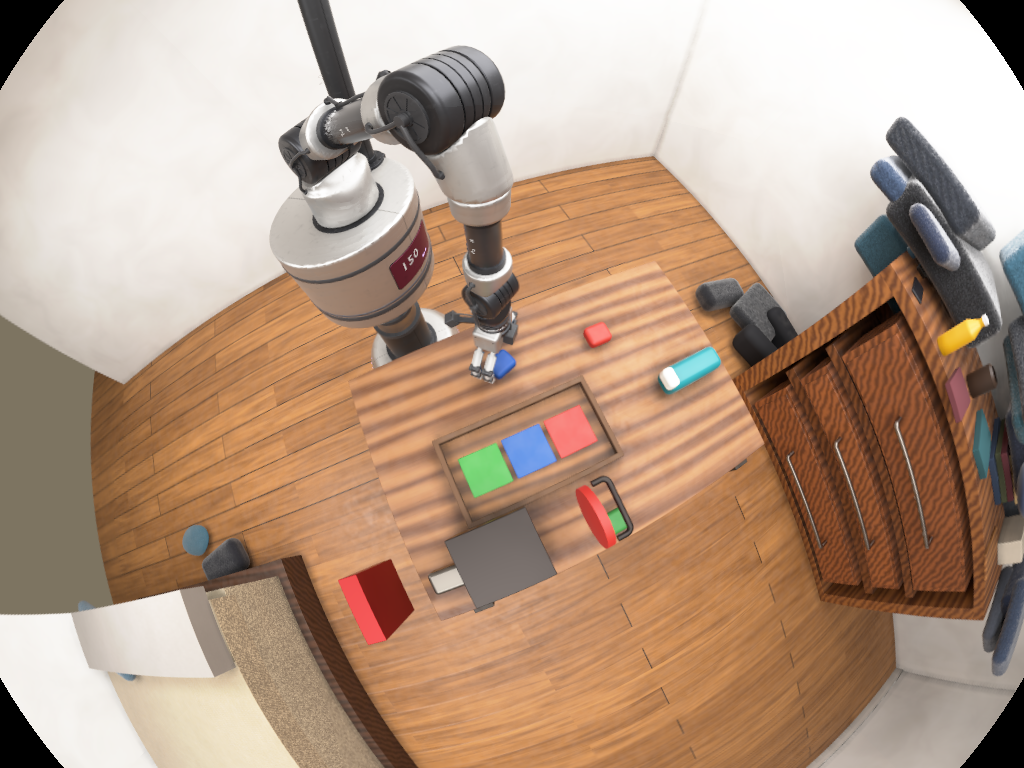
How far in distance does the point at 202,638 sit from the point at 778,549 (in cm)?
250.6

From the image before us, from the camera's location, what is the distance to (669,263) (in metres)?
1.909

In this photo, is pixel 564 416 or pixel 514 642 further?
pixel 514 642

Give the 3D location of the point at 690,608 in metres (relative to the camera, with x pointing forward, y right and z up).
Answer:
(1.303, 0.845, -1.063)

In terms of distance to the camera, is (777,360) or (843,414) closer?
(843,414)

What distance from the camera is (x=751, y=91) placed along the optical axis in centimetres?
120.0

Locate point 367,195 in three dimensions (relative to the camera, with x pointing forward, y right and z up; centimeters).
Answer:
(57.0, -27.3, 35.7)

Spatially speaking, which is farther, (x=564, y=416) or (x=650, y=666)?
(x=650, y=666)

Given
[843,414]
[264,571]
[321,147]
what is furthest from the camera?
[264,571]

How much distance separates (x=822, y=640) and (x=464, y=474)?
2443 millimetres

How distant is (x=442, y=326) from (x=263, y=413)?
46.18 inches

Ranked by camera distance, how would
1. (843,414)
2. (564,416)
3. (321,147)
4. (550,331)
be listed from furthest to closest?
(843,414) → (550,331) → (564,416) → (321,147)

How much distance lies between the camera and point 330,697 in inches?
37.74

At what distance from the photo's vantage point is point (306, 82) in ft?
3.119

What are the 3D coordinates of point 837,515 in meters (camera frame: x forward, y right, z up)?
(1.107, 1.551, -0.627)

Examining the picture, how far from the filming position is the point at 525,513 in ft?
1.986

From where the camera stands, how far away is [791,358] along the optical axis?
3.983 feet

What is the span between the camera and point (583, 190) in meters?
2.096

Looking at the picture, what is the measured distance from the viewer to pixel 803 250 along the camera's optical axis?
148.2cm

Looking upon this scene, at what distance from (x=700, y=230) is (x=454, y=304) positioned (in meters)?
1.707

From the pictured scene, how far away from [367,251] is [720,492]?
1.752 meters

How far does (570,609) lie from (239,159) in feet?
8.416

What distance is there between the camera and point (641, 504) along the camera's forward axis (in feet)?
2.370
